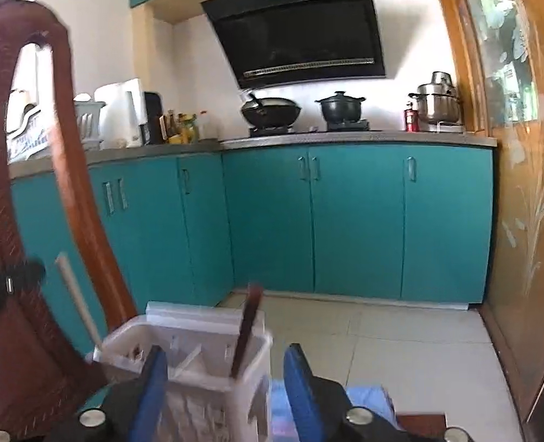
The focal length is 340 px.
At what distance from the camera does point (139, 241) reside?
3.411 feet

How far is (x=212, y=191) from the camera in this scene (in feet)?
4.968

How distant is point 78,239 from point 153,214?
2.544 feet

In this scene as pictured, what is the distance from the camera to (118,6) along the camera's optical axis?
5.082 feet

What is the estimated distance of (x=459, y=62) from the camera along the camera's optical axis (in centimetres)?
154.1

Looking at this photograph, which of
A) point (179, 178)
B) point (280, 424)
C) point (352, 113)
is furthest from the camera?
point (352, 113)

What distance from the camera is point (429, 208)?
4.401 feet

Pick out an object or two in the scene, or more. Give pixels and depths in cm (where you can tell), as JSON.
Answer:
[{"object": "white slotted utensil basket", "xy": [212, 423], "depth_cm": 21.0}, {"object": "blue mat", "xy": [369, 398]}]

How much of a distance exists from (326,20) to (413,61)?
563mm

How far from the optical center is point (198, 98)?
6.922ft

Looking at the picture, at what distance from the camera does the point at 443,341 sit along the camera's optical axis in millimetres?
1161

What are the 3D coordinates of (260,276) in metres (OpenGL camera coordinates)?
(-0.055, -0.278, -1.676)

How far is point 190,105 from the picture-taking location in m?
2.132

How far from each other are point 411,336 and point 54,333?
129.1cm

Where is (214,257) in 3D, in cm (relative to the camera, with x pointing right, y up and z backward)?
(-26.4, -16.8, -152.4)

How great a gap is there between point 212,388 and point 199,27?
2.360 metres

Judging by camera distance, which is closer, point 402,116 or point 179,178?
point 179,178

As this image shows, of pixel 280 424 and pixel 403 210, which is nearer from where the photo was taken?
pixel 280 424
